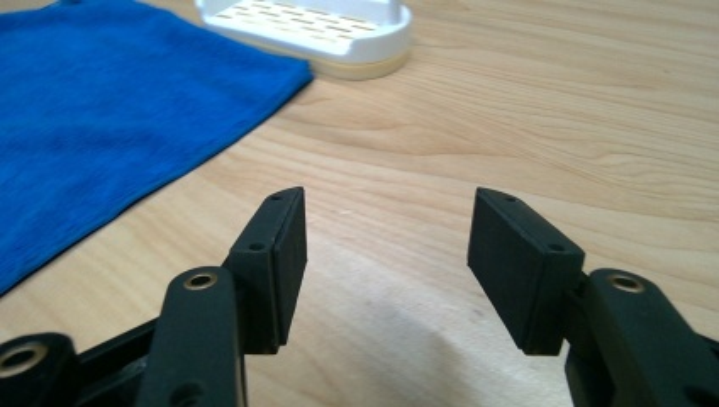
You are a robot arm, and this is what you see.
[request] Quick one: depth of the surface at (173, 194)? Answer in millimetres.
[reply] about 173 millimeters
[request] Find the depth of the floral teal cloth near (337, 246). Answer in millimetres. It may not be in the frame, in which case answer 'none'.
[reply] none
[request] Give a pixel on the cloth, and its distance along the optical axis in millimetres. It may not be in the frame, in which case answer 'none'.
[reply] (119, 111), 216 millimeters
